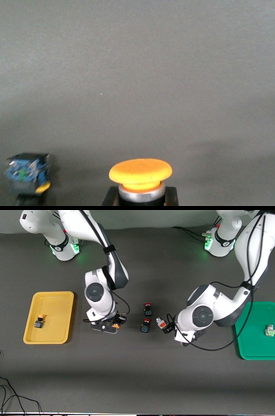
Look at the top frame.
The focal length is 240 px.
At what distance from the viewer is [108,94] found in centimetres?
26.6

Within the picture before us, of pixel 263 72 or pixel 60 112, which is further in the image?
pixel 60 112

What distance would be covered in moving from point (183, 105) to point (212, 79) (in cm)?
4.1

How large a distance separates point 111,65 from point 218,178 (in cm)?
17.3

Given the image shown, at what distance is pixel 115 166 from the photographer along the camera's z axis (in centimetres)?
15.2

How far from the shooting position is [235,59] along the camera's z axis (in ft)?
0.80

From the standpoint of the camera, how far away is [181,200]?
0.872ft

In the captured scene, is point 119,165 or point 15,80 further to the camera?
point 15,80

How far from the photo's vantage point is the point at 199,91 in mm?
251

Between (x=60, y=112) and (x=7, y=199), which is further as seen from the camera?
(x=7, y=199)

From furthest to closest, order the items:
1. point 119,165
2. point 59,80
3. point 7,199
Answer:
point 7,199 > point 59,80 > point 119,165

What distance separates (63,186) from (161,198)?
18.3cm

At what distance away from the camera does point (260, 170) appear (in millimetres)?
249

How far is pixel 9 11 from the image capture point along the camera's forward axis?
0.899 feet

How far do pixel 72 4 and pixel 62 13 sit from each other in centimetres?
1.4

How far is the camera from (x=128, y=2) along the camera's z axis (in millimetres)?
254

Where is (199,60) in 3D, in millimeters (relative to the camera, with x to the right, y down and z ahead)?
(65, -44, 248)

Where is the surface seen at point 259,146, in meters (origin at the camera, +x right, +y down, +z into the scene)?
(0.133, 0.047, 0.247)

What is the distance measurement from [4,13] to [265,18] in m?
0.28

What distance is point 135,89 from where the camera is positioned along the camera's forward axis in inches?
10.29

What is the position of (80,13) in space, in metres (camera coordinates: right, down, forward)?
(-0.060, -0.094, 0.262)

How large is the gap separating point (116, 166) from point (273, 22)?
0.21m

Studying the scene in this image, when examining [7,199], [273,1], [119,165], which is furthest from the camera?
[7,199]
